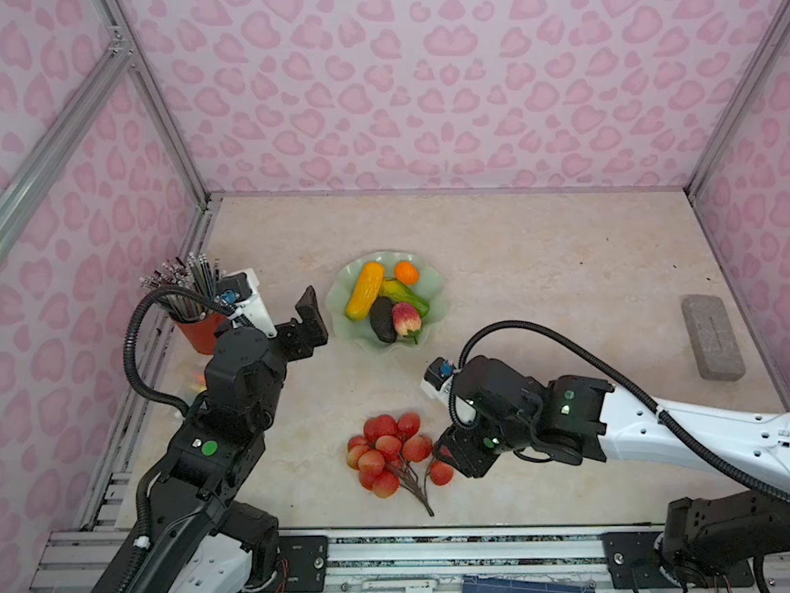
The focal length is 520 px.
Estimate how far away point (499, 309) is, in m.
1.036
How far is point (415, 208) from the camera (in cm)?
121.6
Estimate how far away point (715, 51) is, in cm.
99.9
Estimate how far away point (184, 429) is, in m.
0.544
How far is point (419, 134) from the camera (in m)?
1.146
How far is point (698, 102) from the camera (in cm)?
108.9
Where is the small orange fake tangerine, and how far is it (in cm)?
(406, 270), 101.4 cm
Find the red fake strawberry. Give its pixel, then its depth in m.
(406, 318), 0.937 m
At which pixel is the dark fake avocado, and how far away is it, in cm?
(381, 309), 98.5 cm
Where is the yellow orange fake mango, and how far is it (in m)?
(370, 283), 0.997 m
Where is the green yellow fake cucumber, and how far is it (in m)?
(397, 293), 1.001 m
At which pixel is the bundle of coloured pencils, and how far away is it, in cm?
(197, 271), 92.4 cm
